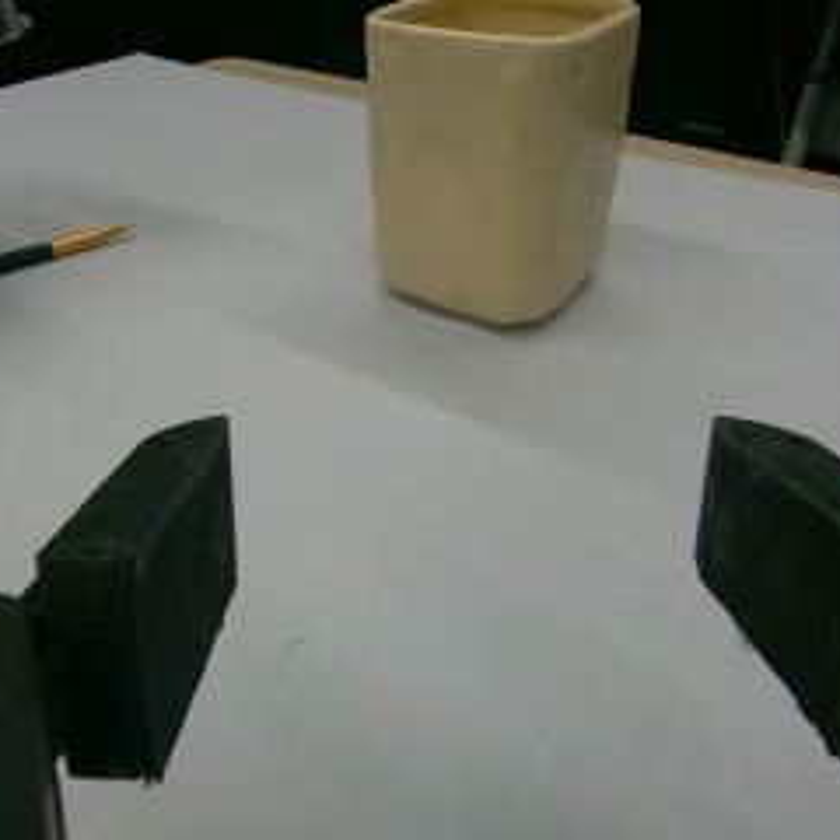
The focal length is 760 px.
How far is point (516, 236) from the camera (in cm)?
27.9
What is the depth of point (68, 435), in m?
0.264
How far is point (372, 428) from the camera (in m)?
0.264
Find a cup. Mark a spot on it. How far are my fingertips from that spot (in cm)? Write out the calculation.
Where the fingertips would meet: at (461, 463), depth ~ 11.2 cm
Cup: at (498, 75), depth ~ 24.5 cm
Ahead = object depth - fingertip depth = 24.5 - 11.2 = 13.3 cm
Right of the fingertips ~ 2.3 cm
Down from the fingertips ~ -11.8 cm
Straight-line distance = sqrt(ahead**2 + right**2 + down**2) = sqrt(13.3**2 + 2.3**2 + (-11.8)**2) = 17.9 cm
